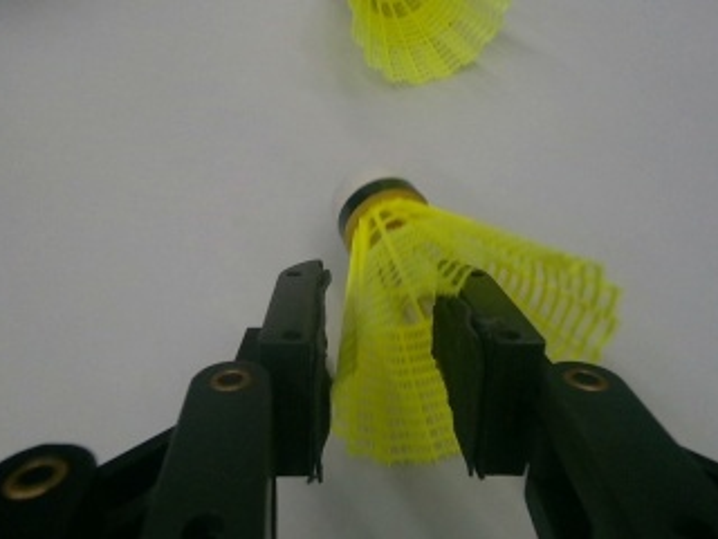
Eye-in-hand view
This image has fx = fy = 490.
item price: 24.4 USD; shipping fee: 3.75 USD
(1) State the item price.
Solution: 24.4 USD
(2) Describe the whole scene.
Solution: A dark two-jawed gripper reaches over a pale, plain surface, with its jaws on either side of a yellow mesh shuttlecock. Another yellow shuttlecock is partly visible at the top edge of the photo.
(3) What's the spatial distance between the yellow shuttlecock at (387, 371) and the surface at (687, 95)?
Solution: 170 mm
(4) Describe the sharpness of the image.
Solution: Soft and slightly blurry
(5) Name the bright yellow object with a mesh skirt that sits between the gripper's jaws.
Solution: A badminton shuttlecock
